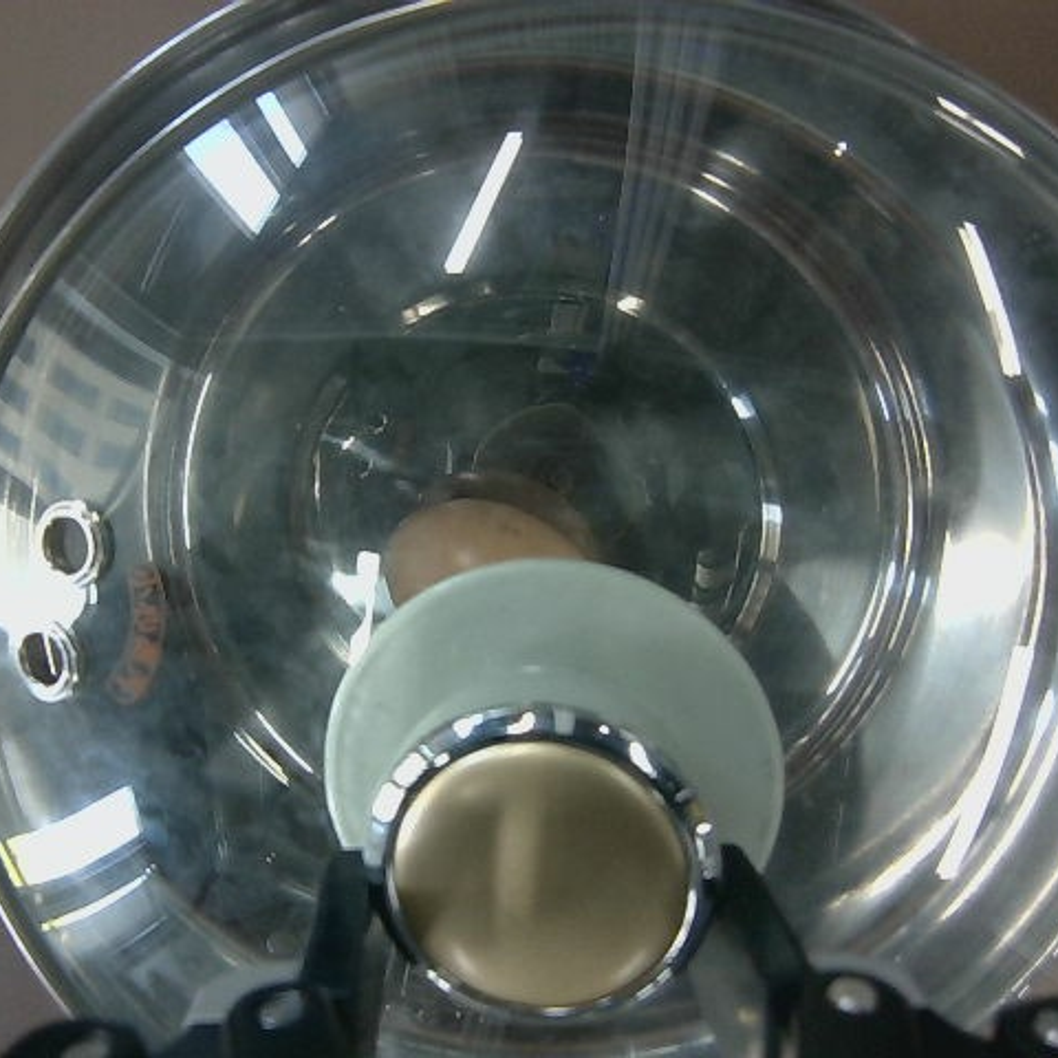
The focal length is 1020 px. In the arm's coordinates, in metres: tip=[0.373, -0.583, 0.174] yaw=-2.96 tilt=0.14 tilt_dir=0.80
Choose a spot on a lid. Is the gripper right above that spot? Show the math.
Lid: pixel (787, 320)
Going straight down, the gripper lands at: (534, 905)
Error right in the picture ≈ 0.055 m
Error up in the picture ≈ 0.091 m
Picture right, in the arm's axes = (cos(yaw), sin(yaw)) = (cos(-2.96), sin(-2.96)) = (-0.984, -0.181)
Picture up, in the arm's axes = (-sin(yaw), cos(yaw)) = (0.181, -0.984)
Move = error right × picture right + error up × picture up = 0.055 × (-0.984, -0.181) + 0.091 × (0.181, -0.984) = (-0.038, -0.099) m
Target = tip + move = (0.373, -0.583) + (-0.038, -0.099) = (0.335, -0.682) m
Length of the move = √((-0.038)² + (-0.099)²) = 0.106 m
Lined up (within 0.02 m)? 0.106 ≥ 0.02, so no
